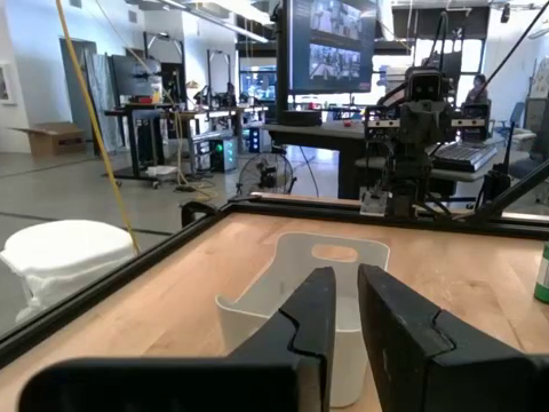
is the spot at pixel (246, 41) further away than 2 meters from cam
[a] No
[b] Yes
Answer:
b
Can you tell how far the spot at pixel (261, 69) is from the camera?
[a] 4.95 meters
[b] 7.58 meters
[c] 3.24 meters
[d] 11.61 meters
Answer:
a
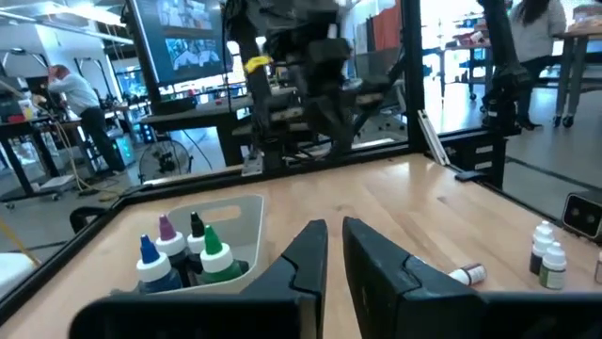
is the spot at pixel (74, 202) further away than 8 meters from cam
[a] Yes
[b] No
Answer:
b
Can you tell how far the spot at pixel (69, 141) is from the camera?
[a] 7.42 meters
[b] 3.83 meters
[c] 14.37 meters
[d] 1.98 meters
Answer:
b
